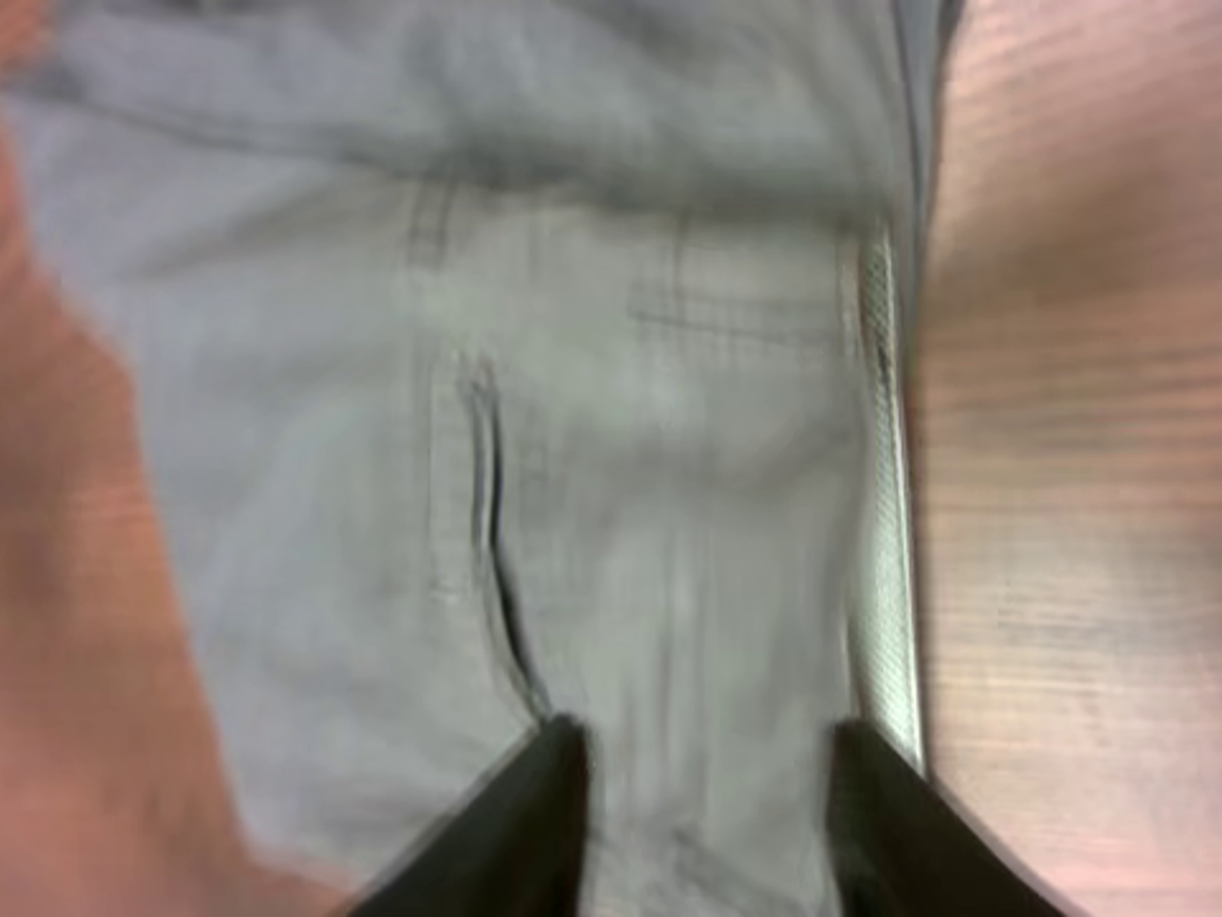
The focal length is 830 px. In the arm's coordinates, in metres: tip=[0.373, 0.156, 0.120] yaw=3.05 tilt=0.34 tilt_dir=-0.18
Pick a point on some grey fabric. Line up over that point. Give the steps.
Grey fabric: pixel (398, 205)
Spot straight below the gripper: (877, 405)
Error right in the image ≈ -0.140 m
Error up in the image ≈ 0.043 m
Image right, in the arm's axes = (cos(yaw), sin(yaw)) = (cos(3.05), sin(3.05)) = (-0.996, 0.091)
Image up, in the arm's axes = (-sin(yaw), cos(yaw)) = (-0.091, -0.996)
Move = error right × image right + error up × image up = -0.140 × (-0.996, 0.091) + 0.043 × (-0.091, -0.996) = (0.136, -0.056) m
Goal = tip + move = (0.373, 0.156) + (0.136, -0.056) = (0.509, 0.100) m
Length of the move = √(0.136² + (-0.056)²) = 0.147 m
Already lined up (within 0.02 m)? 0.147 ≥ 0.02, so no
